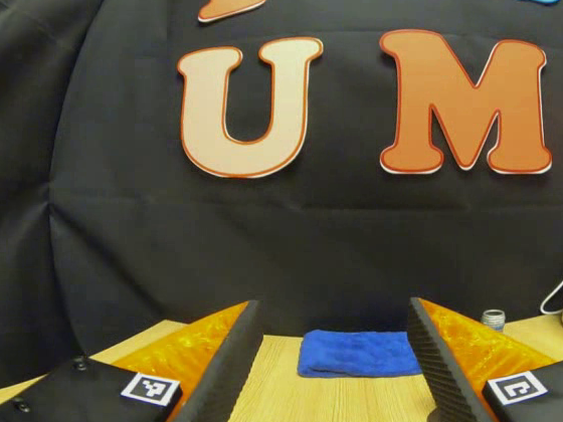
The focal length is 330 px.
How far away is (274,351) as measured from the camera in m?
0.611

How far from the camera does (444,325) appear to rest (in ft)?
0.379

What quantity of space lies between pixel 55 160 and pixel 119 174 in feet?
0.633

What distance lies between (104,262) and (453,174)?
796 millimetres

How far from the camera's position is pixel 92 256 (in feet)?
2.237

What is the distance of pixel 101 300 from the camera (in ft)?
2.298

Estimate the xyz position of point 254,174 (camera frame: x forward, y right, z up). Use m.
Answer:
(0.629, -0.053, 0.081)

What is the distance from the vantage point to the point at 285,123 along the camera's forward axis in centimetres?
60.4

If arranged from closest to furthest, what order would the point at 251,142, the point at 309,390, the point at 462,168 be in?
the point at 309,390 → the point at 462,168 → the point at 251,142

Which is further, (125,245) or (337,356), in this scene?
(125,245)

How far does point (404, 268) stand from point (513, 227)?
0.780 ft

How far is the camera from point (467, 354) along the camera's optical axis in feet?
0.297

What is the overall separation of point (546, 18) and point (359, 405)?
94.1 cm

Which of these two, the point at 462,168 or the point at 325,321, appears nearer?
the point at 462,168

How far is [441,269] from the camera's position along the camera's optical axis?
562 millimetres

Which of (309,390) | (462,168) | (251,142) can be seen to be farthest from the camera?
(251,142)

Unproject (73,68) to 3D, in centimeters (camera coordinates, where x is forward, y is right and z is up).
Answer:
(63.7, -56.8, 38.5)

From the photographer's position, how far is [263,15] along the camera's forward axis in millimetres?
586

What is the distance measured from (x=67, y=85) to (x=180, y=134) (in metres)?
0.377

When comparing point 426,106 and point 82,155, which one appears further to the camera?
point 82,155

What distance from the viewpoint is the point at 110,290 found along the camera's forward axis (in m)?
0.701

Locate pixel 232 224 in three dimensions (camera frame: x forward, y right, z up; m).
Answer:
(0.657, -0.101, -0.033)

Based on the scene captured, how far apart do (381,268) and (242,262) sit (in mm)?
282
